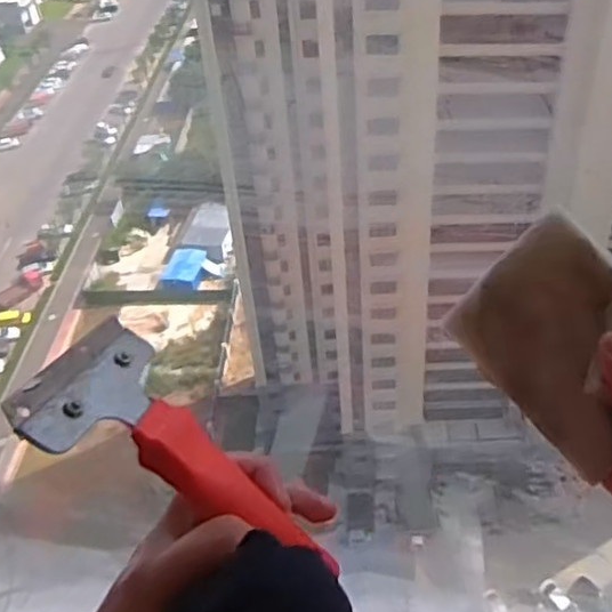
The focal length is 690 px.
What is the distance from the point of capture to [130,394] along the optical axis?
35.1 centimetres

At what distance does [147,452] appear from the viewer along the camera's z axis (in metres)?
0.333

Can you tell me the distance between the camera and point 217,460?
0.349 m

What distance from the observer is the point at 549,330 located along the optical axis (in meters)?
0.381

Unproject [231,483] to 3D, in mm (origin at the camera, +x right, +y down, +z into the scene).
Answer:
(-31, 78, 347)

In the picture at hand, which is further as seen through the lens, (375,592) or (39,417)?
(375,592)

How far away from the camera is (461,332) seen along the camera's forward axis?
1.312 ft

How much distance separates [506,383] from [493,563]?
676 millimetres

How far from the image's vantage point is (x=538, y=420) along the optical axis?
39.1cm

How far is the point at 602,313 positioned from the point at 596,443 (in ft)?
0.230

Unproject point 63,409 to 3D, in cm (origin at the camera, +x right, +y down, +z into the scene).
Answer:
(-9.6, 3.9, 31.6)

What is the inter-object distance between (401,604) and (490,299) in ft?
2.351

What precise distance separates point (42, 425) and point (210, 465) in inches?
2.98

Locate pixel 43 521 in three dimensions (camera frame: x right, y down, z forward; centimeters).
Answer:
(-28.2, 23.0, 89.0)

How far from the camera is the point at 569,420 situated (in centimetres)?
38.3

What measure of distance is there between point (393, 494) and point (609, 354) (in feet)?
2.405

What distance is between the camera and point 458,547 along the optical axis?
39.26 inches

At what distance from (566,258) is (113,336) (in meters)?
0.238

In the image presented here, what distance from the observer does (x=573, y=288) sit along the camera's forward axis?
0.368 metres
